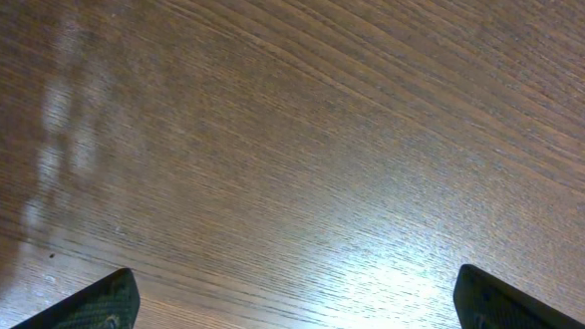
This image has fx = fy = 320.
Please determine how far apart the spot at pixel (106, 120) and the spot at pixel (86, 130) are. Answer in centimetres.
1.4 cm.
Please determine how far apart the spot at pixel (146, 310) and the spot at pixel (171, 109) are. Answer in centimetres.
14.6 cm.
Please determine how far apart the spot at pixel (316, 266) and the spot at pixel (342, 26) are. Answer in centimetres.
14.6 cm.
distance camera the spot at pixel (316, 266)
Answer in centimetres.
21.3 cm.
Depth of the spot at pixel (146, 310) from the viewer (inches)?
8.9 in.
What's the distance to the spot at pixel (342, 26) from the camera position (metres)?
0.162 m.
